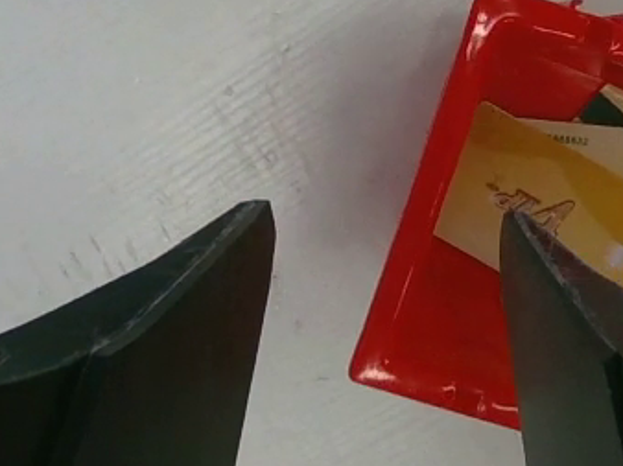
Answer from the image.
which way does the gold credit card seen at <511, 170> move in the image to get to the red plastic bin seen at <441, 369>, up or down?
down

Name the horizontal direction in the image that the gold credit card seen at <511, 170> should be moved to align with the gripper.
left

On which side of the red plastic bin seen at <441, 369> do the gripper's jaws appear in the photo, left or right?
left

